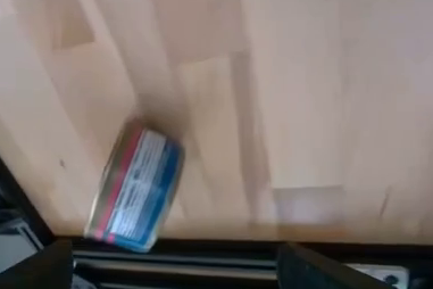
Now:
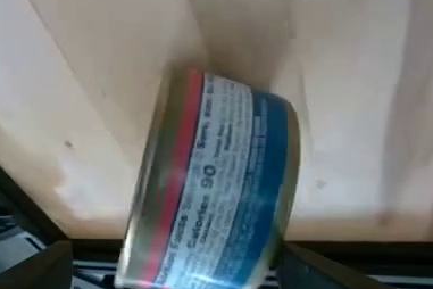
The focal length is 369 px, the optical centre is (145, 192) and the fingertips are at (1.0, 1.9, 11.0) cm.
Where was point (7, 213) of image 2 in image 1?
[13, 207]
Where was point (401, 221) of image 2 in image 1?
[260, 226]
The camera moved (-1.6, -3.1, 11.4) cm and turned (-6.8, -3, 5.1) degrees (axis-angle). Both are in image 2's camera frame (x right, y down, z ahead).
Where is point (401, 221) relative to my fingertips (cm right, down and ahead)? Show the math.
In image 1: (260, 226)
Lens distortion: small
With the camera's turn undone = (260, 226) rotated by (6.8, 3, -5.1) degrees = (282, 171)
Shift in x = 282 - 401 = -119 px
Pixels from centre = 282 - 145 = 137 px
Depth = (focal length · move right - pixels from centre · move ahead) / shift = (369 · (-1.6) - 137 · 11.4) / (-119) = (-590.4 - 1561.8) / (-119) = -2152.2 / (-119) = 18.1 cm
Right of the camera = (x - centre x) · depth / focal length = (401 - 145) · 18.1 / 369 = 12.6 cm
Down from the camera = (y - centre y) · depth / focal length = (221 - 192) · 18.1 / 369 = 1.4 cm
Offset = (right, down, depth) - fingertips = (12.6, 1.4, 18.1) - (1.0, 1.9, 11.0) = (11.6, -0.5, 7.1) cm
Between the fingers? no
